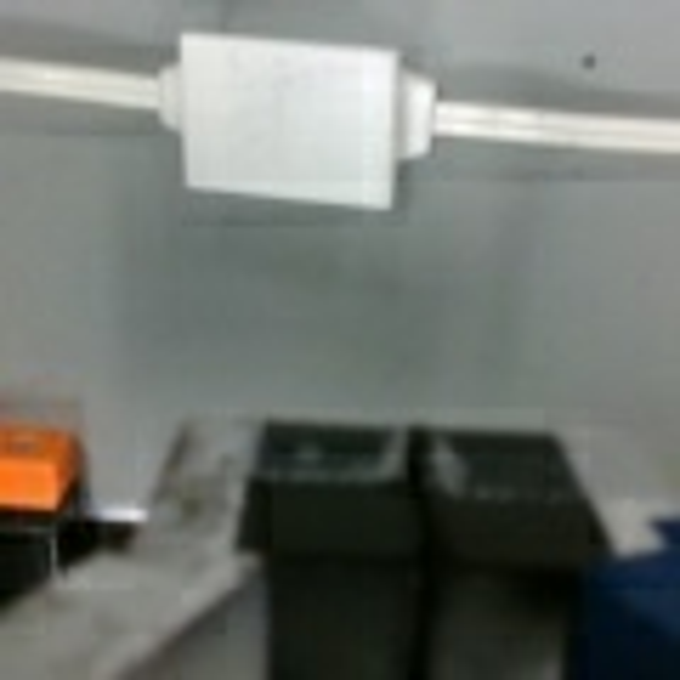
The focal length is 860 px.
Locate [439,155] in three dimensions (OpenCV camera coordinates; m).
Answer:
(0.017, -0.049, 0.200)

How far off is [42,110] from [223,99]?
52 mm

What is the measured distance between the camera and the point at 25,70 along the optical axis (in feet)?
0.60

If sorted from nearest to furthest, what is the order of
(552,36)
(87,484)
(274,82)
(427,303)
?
1. (274,82)
2. (552,36)
3. (427,303)
4. (87,484)

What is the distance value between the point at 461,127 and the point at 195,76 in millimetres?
57

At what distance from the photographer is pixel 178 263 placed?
0.694 feet

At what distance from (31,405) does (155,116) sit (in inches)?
3.34

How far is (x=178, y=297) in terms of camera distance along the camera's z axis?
0.21m

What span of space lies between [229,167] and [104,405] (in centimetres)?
8.3

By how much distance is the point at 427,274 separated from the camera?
0.694 ft

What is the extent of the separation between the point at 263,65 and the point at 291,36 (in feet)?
0.08

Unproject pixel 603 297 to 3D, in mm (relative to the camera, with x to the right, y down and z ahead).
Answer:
(58, -17, 213)

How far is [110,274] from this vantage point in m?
0.21

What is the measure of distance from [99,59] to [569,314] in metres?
0.12

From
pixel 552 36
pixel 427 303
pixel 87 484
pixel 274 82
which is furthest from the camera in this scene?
pixel 87 484

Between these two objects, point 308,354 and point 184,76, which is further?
point 308,354

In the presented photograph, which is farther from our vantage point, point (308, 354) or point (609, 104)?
point (308, 354)

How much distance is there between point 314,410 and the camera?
22.7 centimetres

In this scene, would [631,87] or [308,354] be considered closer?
[631,87]

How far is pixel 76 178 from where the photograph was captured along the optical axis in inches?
8.01

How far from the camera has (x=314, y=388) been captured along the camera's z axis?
0.22 metres

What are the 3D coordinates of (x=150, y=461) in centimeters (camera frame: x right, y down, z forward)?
(-5.9, 2.6, 23.4)

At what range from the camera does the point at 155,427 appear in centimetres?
23.0
